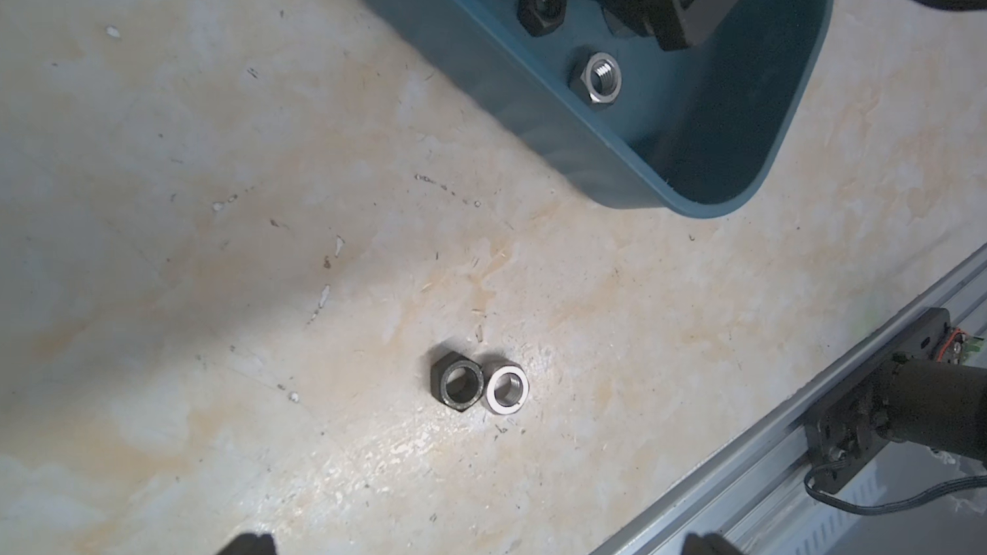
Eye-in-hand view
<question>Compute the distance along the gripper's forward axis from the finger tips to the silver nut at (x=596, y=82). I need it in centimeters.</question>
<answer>19.4 cm</answer>
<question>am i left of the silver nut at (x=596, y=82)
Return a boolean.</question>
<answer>true</answer>
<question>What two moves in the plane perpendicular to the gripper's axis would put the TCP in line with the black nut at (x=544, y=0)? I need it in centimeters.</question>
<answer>3.8 cm to the right, 11.2 cm up</answer>
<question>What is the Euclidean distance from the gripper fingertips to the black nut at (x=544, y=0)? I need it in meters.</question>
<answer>0.219 m</answer>
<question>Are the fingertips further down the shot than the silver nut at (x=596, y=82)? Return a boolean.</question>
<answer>true</answer>
